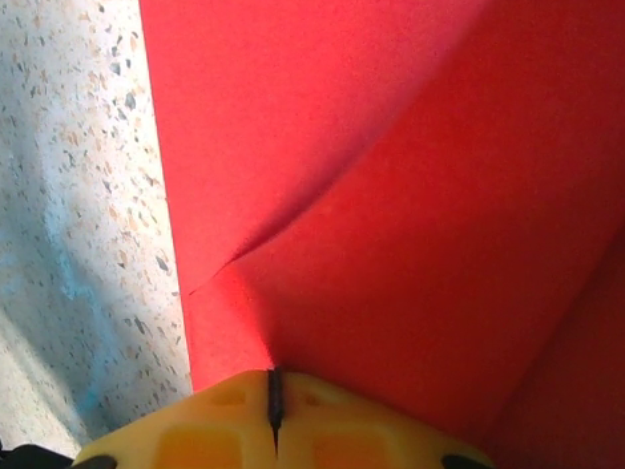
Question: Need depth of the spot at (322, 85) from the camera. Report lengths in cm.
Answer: 6.1 cm

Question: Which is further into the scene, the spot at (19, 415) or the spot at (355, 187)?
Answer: the spot at (19, 415)

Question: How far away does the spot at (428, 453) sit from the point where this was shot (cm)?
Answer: 6.6 cm

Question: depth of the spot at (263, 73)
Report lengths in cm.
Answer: 6.6 cm

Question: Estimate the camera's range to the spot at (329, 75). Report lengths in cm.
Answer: 6.0 cm

